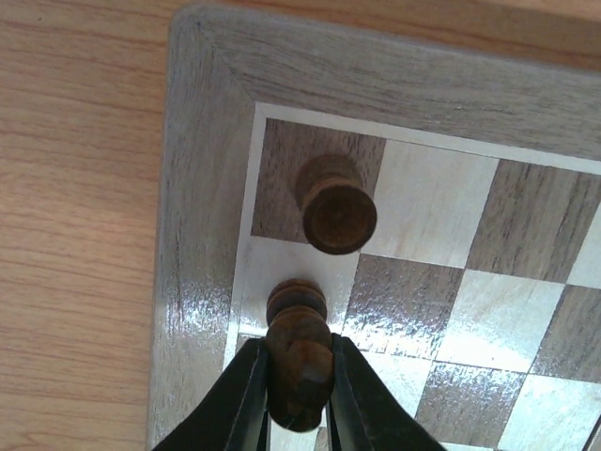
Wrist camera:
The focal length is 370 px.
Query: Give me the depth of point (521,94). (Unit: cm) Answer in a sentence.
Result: Relative to the camera, point (521,94) sits at a depth of 8.7cm.
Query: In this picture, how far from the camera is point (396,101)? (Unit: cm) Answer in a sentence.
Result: In this image, the depth of point (396,101) is roughly 8.8cm.
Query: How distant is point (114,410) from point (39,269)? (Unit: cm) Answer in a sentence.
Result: Taking depth into account, point (39,269) and point (114,410) are 6.4cm apart.
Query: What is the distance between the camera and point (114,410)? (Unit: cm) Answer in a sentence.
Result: Seen from the camera, point (114,410) lies at a depth of 14.7cm.
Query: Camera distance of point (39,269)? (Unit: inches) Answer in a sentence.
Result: From where the picture was taken, point (39,269) is about 5.0in away.
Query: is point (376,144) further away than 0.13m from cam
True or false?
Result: False
